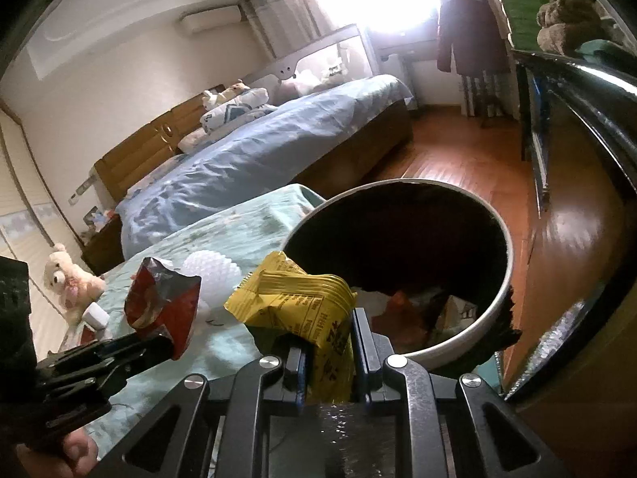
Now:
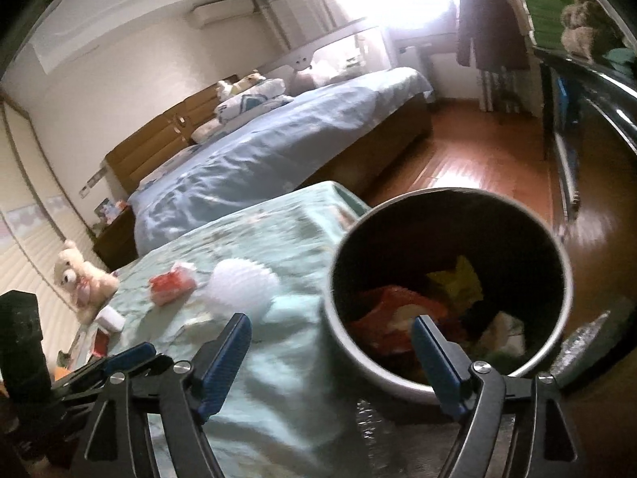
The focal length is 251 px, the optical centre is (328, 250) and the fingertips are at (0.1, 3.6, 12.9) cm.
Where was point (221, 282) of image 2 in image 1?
[189, 271]
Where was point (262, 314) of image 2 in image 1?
[225, 301]
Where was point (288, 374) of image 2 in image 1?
[242, 352]
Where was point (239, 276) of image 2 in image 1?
[204, 264]
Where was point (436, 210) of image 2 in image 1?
[389, 202]
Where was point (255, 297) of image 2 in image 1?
[218, 284]
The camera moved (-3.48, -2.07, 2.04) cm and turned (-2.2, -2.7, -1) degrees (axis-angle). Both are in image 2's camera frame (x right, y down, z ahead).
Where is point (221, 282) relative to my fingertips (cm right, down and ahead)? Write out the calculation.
Same point in image 1: (189, 271)
Lens distortion: large, but it mostly cancels out here
Corrected for the turn = (189, 271) rotated by (2.2, 2.7, 1) degrees = (204, 259)
Shift in y = 259 - 282 = -23 px
Pixels from centre = 259 - 250 = 9 px
Depth = (focal length * move down - pixels from centre * move ahead) / shift = (251 * (-2.07) - 9 * 2.04) / (-23) = (-519.57 - 18.36) / (-23) = -537.93 / (-23) = 23.4 cm
Right of the camera ~ -10.8 cm
Down from the camera ~ 3.2 cm
From the fingertips = (right, down, depth) - fingertips = (-10.8, 3.2, 23.4) - (0.1, 3.6, 12.9) = (-10.9, -0.4, 10.5) cm
If I closed now, would that point be between the fingertips? no
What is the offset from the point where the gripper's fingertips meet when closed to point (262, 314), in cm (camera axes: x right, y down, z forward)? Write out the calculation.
Same point in image 1: (225, 301)
Lens distortion: small
Corrected for the turn = (225, 301) rotated by (2.2, 2.7, 1) degrees = (238, 289)
Shift in y = 289 - 314 = -25 px
Pixels from centre = 289 - 250 = 39 px
Depth = (focal length * move down - pixels from centre * move ahead) / shift = (251 * (-2.07) - 39 * 2.04) / (-25) = (-519.57 - 79.56) / (-25) = -599.13 / (-25) = 24.0 cm
Right of the camera ~ -6.6 cm
Down from the camera ~ 6.5 cm
From the fingertips = (right, down, depth) - fingertips = (-6.6, 6.5, 24.0) - (0.1, 3.6, 12.9) = (-6.7, 2.9, 11.1) cm
If I closed now, would that point be between the fingertips? no
